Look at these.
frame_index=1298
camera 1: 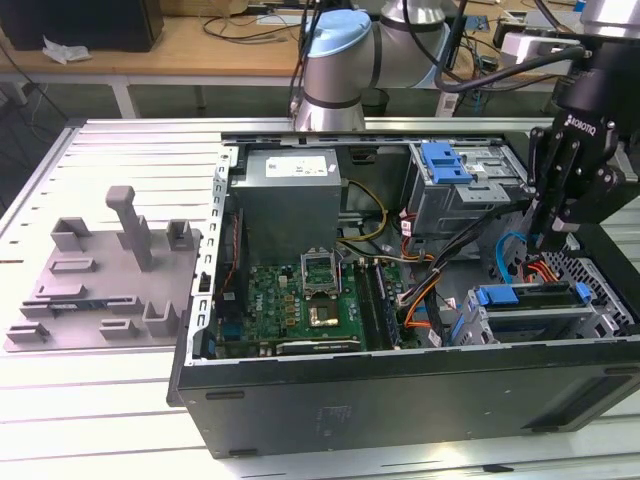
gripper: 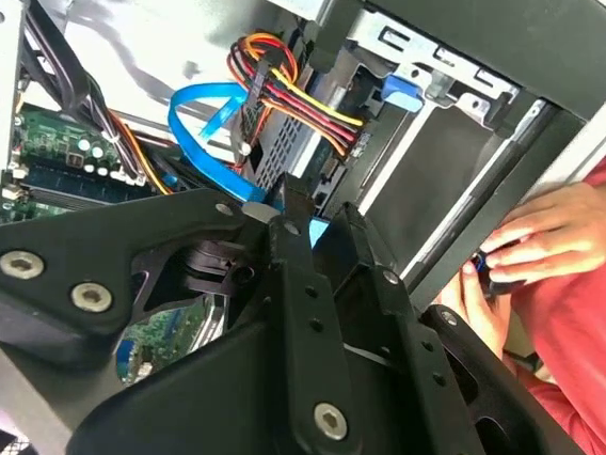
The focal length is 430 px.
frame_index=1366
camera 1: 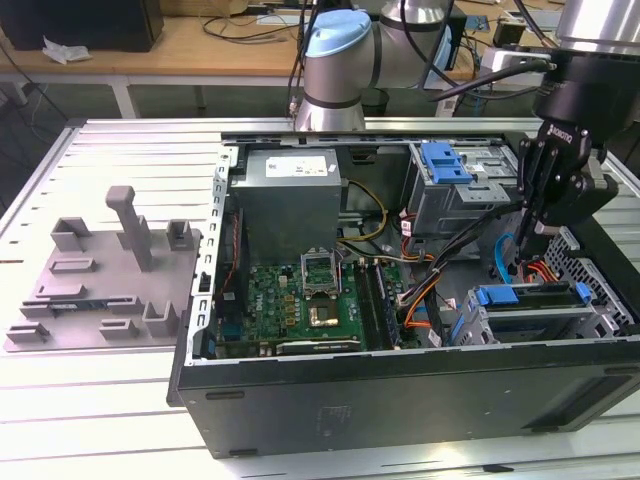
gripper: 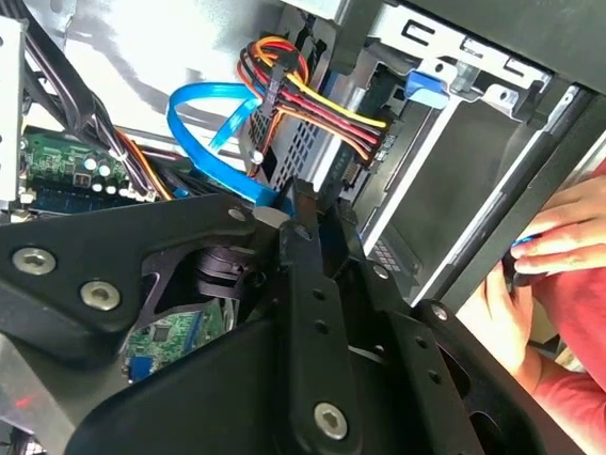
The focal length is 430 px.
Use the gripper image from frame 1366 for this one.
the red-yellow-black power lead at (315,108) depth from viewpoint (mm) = 165
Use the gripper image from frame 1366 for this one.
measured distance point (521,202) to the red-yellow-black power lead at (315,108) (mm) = 108
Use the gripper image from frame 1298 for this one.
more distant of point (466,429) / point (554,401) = point (554,401)
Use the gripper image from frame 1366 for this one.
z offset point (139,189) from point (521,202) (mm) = 64
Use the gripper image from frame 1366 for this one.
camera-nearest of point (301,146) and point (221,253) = point (221,253)
